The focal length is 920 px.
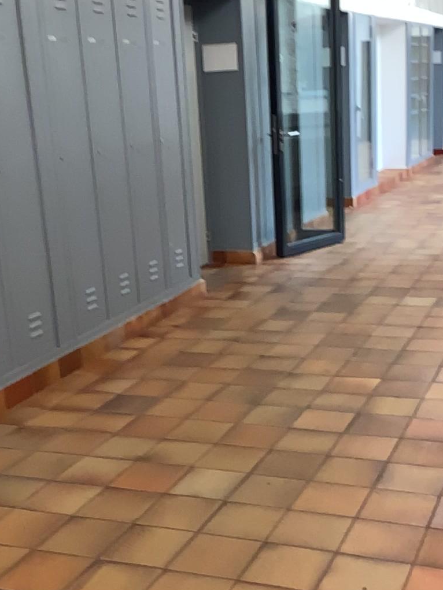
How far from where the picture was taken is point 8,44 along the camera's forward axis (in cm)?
452

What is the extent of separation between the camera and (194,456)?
379 cm

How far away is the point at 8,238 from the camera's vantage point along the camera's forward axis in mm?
4595

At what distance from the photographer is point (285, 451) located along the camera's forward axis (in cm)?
379

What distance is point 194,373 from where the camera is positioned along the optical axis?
15.9 feet

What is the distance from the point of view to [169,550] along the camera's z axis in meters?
3.03

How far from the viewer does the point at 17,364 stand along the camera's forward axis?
471cm

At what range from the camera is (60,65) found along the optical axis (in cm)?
493

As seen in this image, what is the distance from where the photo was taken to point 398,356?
16.0ft
